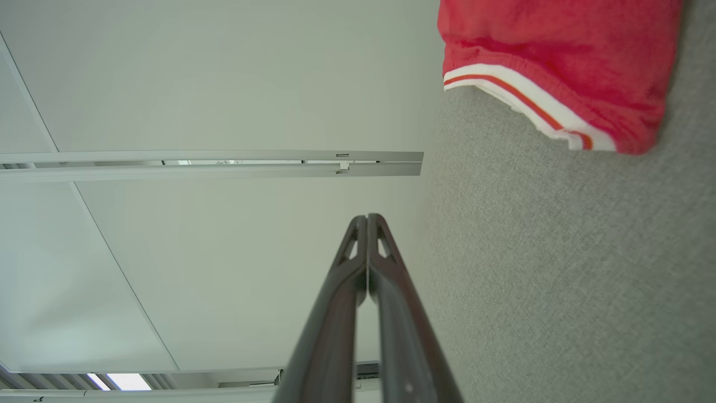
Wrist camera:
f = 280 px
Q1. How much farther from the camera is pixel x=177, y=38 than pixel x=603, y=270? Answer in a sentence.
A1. The depth offset of pixel x=177, y=38 relative to pixel x=603, y=270 is 48.1 centimetres.

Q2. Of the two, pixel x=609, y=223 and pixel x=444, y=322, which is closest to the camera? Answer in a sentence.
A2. Of pixel x=609, y=223 and pixel x=444, y=322, the camera is closer to pixel x=609, y=223.

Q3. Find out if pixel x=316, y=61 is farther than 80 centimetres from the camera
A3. no

